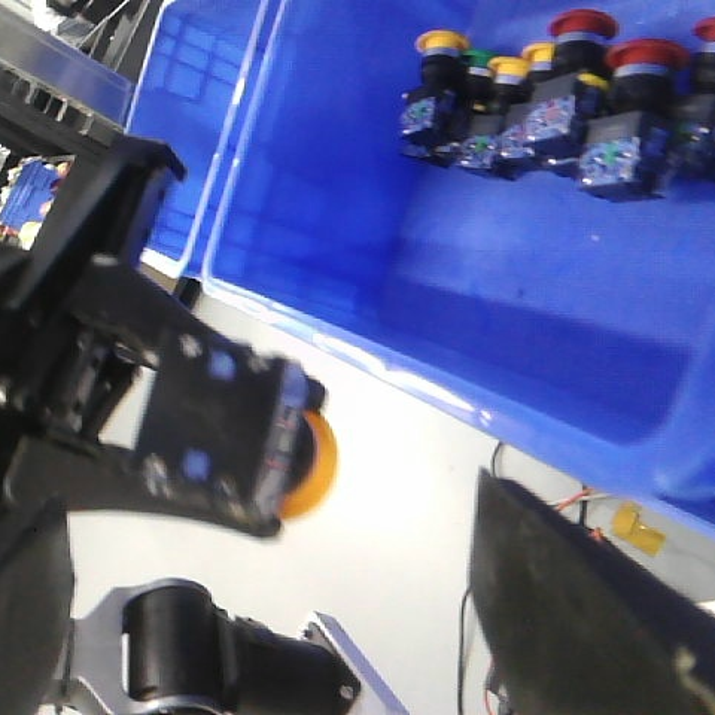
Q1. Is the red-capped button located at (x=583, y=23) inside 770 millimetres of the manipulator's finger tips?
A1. Yes

